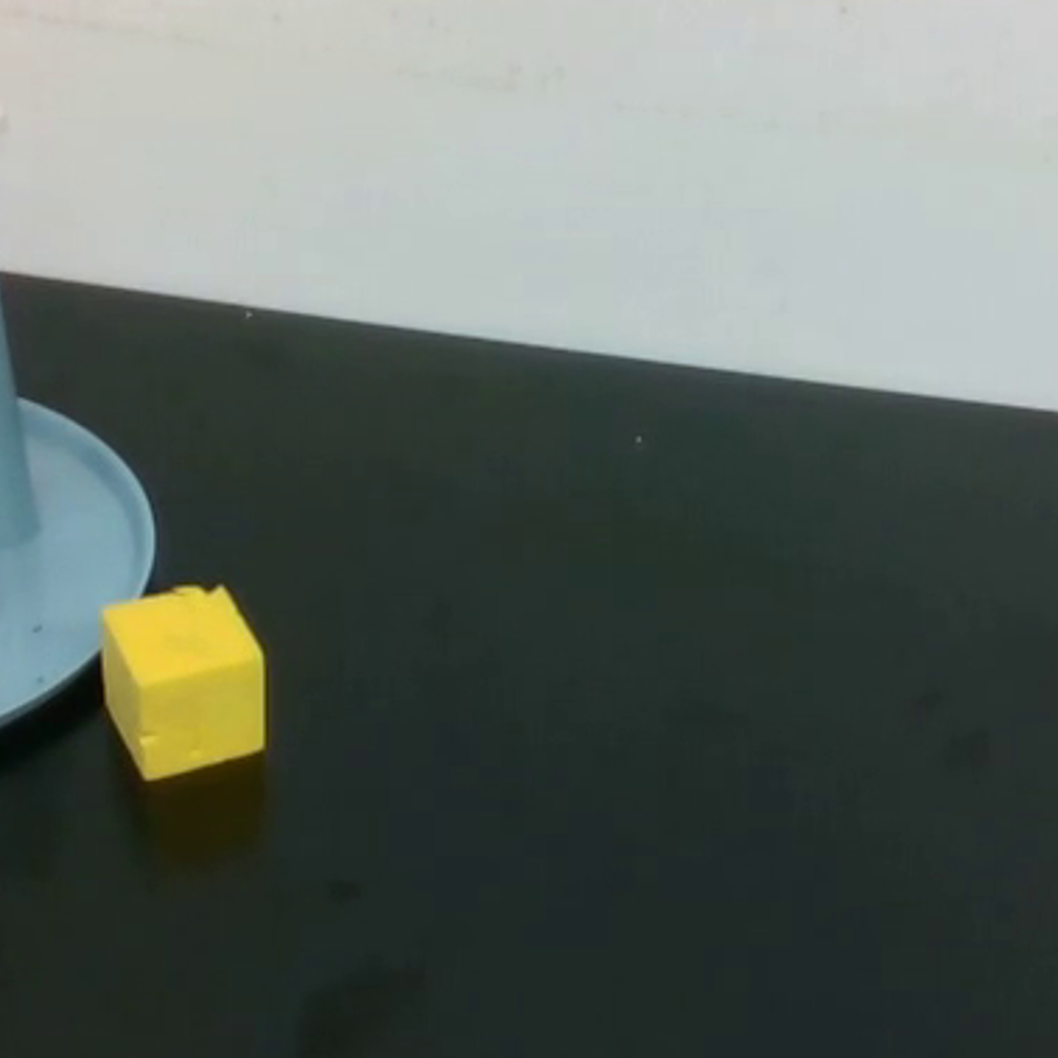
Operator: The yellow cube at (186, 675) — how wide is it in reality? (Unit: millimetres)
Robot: 34
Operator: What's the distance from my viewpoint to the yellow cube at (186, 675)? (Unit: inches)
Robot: 13.2
